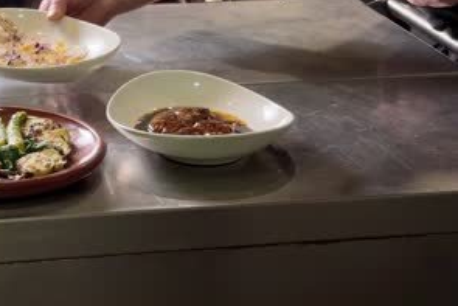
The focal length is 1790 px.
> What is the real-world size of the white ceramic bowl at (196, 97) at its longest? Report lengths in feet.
0.7
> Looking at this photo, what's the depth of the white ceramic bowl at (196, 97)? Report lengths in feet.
7.2
